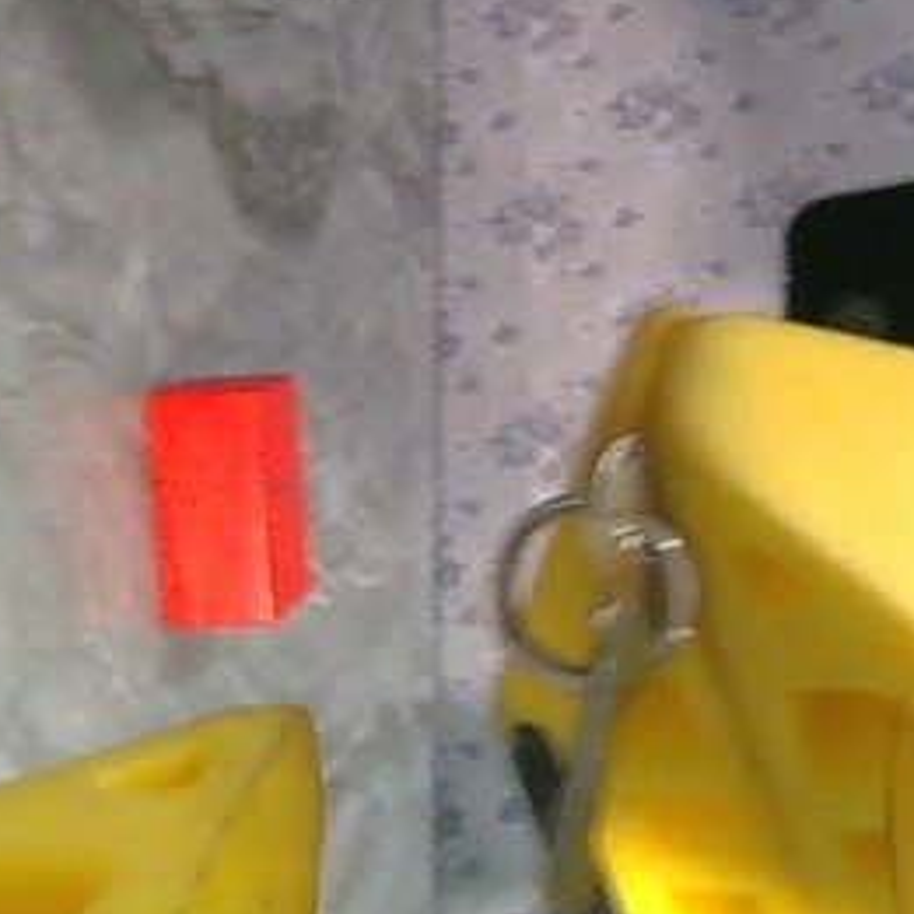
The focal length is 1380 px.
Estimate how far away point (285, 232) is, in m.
0.45
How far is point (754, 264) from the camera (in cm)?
70.0
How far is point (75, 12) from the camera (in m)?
0.32
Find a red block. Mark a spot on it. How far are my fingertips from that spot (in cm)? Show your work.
Where the fingertips would meet: at (596, 775), depth ≈ 9.3 cm
Red block: at (222, 439), depth ≈ 34.3 cm
Forward = object depth - fingertip depth = 34.3 - 9.3 = 25.0 cm
Right of the fingertips ≈ -9.0 cm
Down from the fingertips ≈ 1.0 cm
Total distance = √(forward² + right² + down²) = √(25.0² + (-9.0)² + 1.0²) = 26.6 cm
